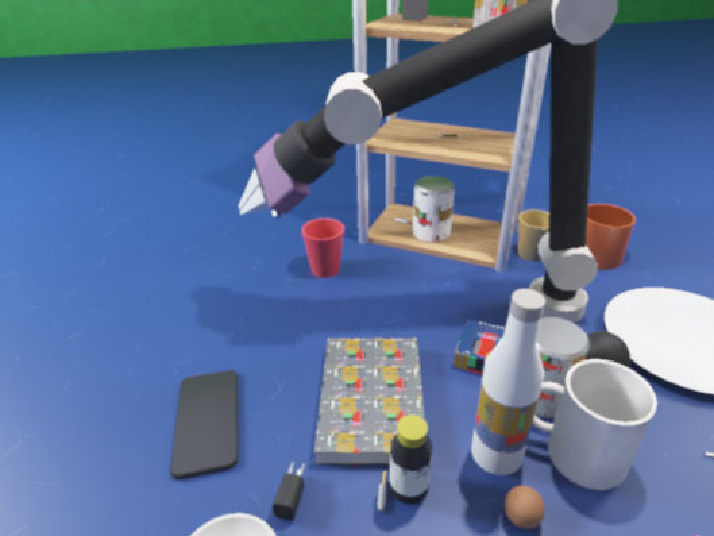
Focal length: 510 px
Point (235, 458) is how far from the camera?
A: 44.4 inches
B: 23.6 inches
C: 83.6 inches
B: 23.6 inches
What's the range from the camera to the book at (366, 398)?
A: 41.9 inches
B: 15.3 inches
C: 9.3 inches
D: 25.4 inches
D: 25.4 inches
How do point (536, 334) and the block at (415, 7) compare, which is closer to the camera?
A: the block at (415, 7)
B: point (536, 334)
B: point (536, 334)
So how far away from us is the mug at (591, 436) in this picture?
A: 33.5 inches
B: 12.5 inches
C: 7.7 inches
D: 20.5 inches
D: 20.5 inches
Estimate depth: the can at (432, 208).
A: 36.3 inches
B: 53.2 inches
A: 36.3 inches
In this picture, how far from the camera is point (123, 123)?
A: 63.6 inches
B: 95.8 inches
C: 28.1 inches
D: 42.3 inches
A: 63.6 inches
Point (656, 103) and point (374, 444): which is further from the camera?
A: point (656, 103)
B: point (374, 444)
A: point (656, 103)
